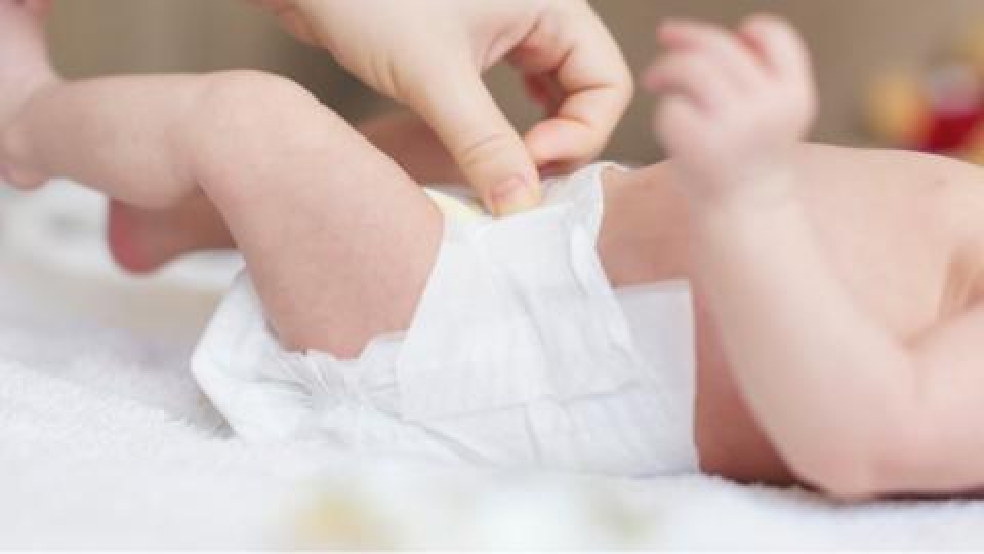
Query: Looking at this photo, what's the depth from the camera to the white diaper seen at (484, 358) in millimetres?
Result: In this image, the depth of the white diaper seen at (484, 358) is roughly 876 millimeters.
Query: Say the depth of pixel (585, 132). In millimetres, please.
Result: Pixel (585, 132) sits 980 millimeters from the camera.
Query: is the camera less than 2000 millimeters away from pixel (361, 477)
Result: Yes
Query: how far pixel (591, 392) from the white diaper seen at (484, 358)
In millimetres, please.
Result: The distance from pixel (591, 392) to the white diaper seen at (484, 358) is 42 millimeters.
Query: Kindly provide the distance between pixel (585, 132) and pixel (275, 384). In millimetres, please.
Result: The actual distance between pixel (585, 132) and pixel (275, 384) is close to 170 millimeters.
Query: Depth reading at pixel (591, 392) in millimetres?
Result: Pixel (591, 392) has a depth from the camera of 868 millimeters.
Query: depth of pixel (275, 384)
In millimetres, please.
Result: The camera sees pixel (275, 384) at a depth of 921 millimeters.
